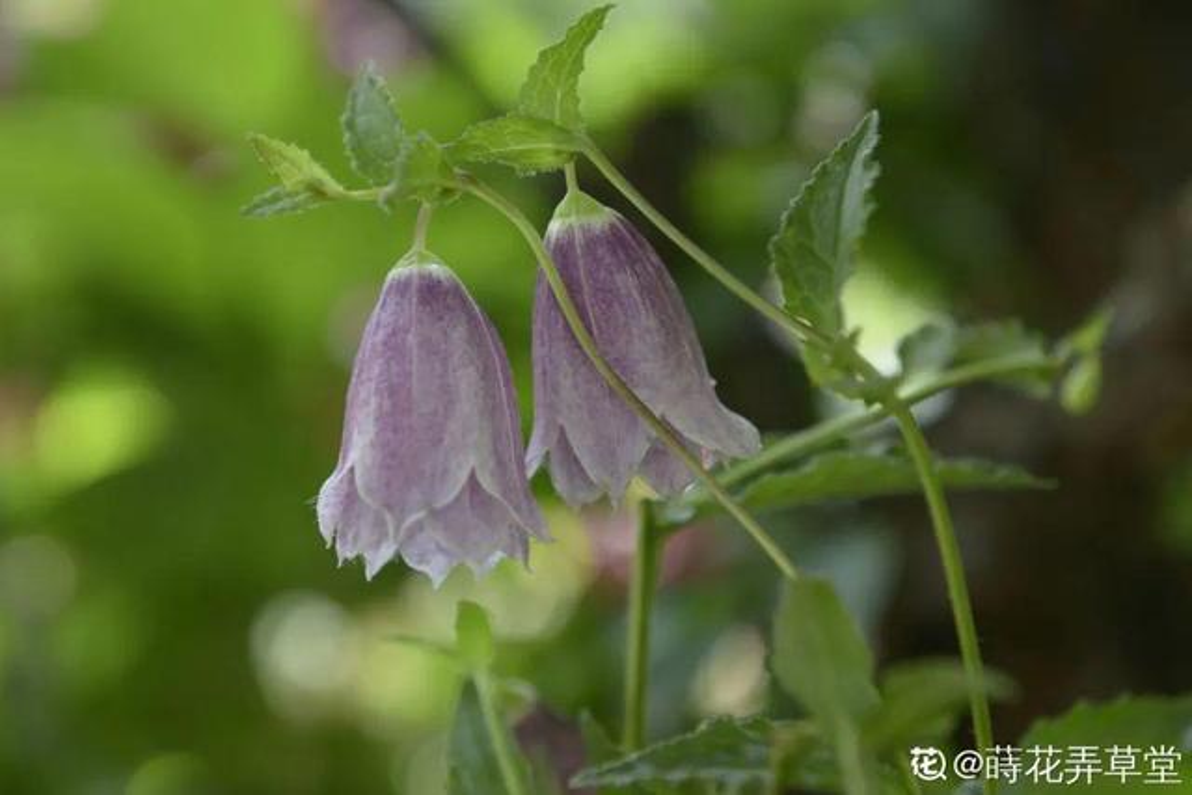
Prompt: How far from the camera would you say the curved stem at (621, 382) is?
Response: About 0.347 metres

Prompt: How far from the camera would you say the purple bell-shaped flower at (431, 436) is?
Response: About 0.360 metres

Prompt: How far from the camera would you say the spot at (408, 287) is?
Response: About 0.361 metres

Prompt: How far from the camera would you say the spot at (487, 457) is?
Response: About 0.360 metres

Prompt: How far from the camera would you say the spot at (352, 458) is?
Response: About 0.362 metres

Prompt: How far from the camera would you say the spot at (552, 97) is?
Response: About 0.354 metres

